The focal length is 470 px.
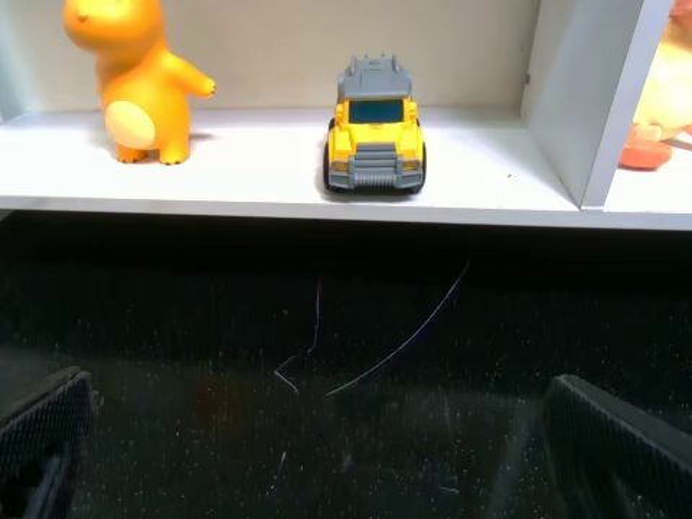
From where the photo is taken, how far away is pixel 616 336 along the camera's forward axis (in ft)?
1.076

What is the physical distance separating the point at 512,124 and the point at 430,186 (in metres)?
0.139

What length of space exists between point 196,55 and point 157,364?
0.303 meters

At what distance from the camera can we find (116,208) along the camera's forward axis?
313mm

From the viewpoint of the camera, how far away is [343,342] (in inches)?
12.65

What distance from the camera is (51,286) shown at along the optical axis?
0.372 meters

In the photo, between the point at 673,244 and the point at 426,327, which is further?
the point at 673,244

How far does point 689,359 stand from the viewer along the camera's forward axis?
31.2 cm

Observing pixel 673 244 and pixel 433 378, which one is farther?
pixel 673 244

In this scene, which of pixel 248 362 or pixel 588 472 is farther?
pixel 248 362

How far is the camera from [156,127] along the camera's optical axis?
32.8cm

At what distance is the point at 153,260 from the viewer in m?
0.405

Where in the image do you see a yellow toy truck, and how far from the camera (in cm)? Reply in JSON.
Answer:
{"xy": [375, 129], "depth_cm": 27.5}

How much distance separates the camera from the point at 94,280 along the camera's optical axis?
0.380 meters

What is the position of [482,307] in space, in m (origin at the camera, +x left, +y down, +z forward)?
(-0.097, 0.035, 0.351)

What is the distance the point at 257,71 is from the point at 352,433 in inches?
13.61

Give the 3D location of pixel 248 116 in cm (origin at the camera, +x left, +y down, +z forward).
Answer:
(9.5, -14.0, 44.7)

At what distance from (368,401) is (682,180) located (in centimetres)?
23.6
